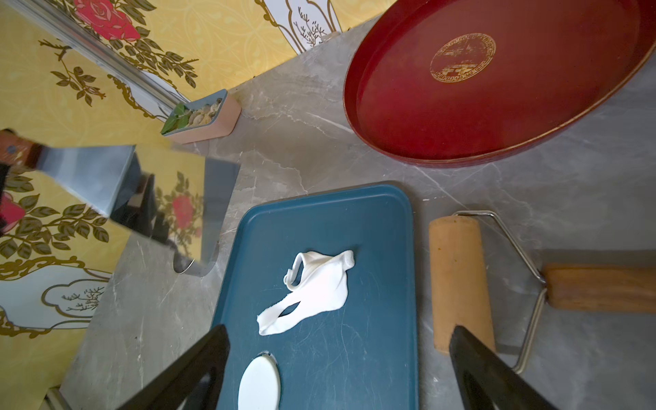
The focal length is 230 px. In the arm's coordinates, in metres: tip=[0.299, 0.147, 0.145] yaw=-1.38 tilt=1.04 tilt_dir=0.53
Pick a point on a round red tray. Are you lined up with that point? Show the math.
Round red tray: pixel (470, 77)
Spot straight below the gripper: (412, 338)
Gap right in the picture ≈ 0.102 m
Gap up in the picture ≈ 0.250 m
Picture right, in the arm's axes = (cos(yaw), sin(yaw)) = (cos(-1.38), sin(-1.38)) = (0.190, -0.982)
Picture up, in the arm's axes = (-sin(yaw), cos(yaw)) = (0.982, 0.190)
Move = gap right × picture right + gap up × picture up = 0.102 × (0.190, -0.982) + 0.250 × (0.982, 0.190) = (0.265, -0.053) m
New position = tip + move = (0.299, 0.147) + (0.265, -0.053) = (0.564, 0.094) m
Length of the move = √(0.265² + (-0.053)²) = 0.270 m
Lined up (within 0.02 m)? 0.270 ≥ 0.02, so no
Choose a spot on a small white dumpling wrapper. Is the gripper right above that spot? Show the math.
Small white dumpling wrapper: pixel (258, 396)
Spot straight below the gripper: (412, 338)
Gap right in the picture ≈ -0.171 m
Gap up in the picture ≈ -0.053 m
Picture right, in the arm's axes = (cos(yaw), sin(yaw)) = (cos(-1.38), sin(-1.38)) = (0.190, -0.982)
Picture up, in the arm's axes = (-sin(yaw), cos(yaw)) = (0.982, 0.190)
Move = gap right × picture right + gap up × picture up = -0.171 × (0.190, -0.982) + (-0.053) × (0.982, 0.190) = (-0.085, 0.158) m
New position = tip + move = (0.299, 0.147) + (-0.085, 0.158) = (0.214, 0.305) m
Length of the move = √((-0.085)² + 0.158²) = 0.179 m
Lined up (within 0.02 m)? 0.179 ≥ 0.02, so no
